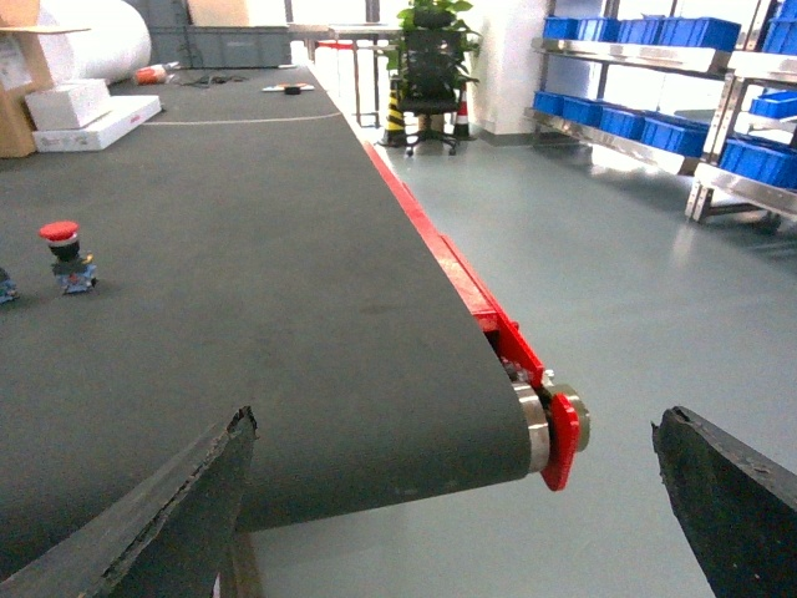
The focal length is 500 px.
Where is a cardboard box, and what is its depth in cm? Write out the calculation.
Pixel: (70, 105)
Endpoints: (63, 84), (77, 128)
Size in the image = sqrt((77 - 63)^2 + (128 - 84)^2) = 46 px
Real size: about 10.6 cm
Depth = focal length * real size / size in the image = 500 * 10.6 / 46 = 115.2 cm
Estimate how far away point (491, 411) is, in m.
0.43
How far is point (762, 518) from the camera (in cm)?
7.3
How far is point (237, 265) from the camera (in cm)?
65.5
